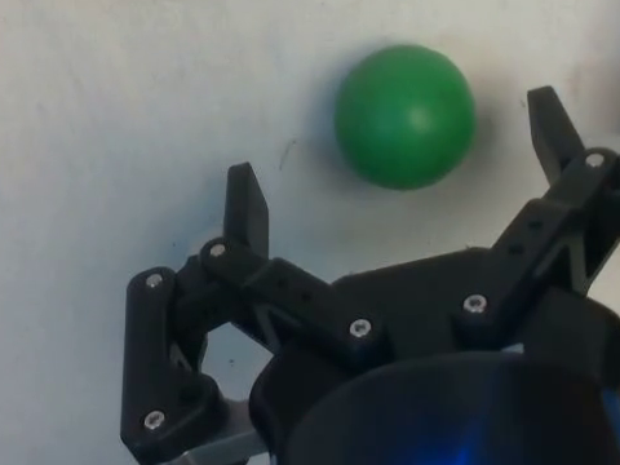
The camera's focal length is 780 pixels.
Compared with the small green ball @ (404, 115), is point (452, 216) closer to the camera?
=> nope
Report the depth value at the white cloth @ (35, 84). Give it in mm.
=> That's 257 mm.
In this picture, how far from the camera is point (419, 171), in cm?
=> 24 cm from the camera.
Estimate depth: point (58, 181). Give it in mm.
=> Roughly 278 mm.
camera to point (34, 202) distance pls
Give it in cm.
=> Point (34, 202) sits about 28 cm away.
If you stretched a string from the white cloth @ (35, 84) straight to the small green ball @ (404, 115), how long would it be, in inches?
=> Roughly 5 in in a straight line.
